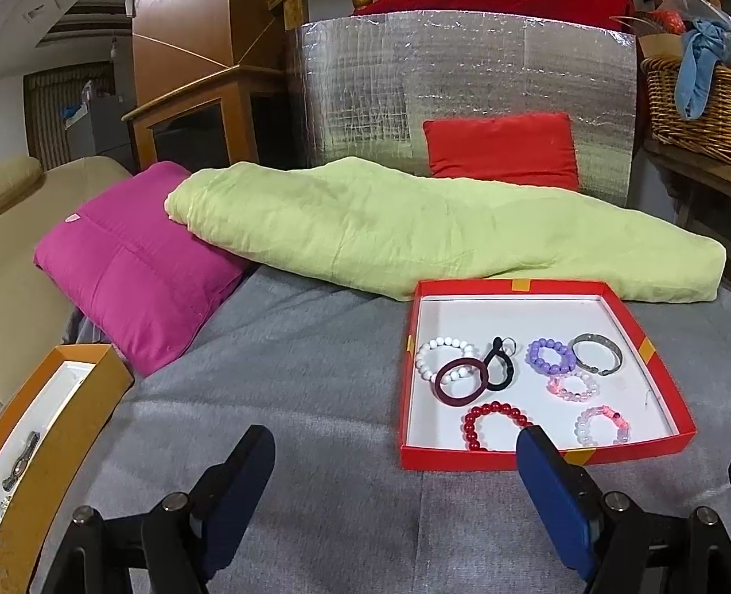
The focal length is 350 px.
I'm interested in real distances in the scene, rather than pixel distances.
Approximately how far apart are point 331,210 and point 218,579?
44.1 cm

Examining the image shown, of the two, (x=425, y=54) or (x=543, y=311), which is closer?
(x=543, y=311)

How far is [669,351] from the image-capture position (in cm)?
30.4

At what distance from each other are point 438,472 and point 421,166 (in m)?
0.88

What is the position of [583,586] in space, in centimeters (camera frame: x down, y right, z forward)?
(18.3, 13.8, 13.4)

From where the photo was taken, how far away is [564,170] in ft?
2.52

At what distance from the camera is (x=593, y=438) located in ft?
0.76

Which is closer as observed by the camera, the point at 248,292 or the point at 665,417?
the point at 665,417

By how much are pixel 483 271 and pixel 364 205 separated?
0.21 m

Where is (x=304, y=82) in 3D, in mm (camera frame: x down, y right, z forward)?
(-634, -189, 889)

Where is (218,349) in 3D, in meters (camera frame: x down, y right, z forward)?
(0.062, -0.184, 0.409)

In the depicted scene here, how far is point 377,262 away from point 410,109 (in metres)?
0.67

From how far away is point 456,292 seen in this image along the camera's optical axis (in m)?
0.45

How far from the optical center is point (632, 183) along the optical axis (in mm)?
816

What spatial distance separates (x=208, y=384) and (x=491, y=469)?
0.30 m

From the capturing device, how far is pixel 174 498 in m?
0.07

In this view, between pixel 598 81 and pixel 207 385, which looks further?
pixel 598 81

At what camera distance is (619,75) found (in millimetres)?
629

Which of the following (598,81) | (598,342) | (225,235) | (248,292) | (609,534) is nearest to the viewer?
(609,534)

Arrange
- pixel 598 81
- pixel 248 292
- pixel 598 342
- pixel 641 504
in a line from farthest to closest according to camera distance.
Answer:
pixel 598 81 > pixel 248 292 > pixel 598 342 > pixel 641 504

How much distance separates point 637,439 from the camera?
0.719 ft

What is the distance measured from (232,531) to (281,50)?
117.9 cm

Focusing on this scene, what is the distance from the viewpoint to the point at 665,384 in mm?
242
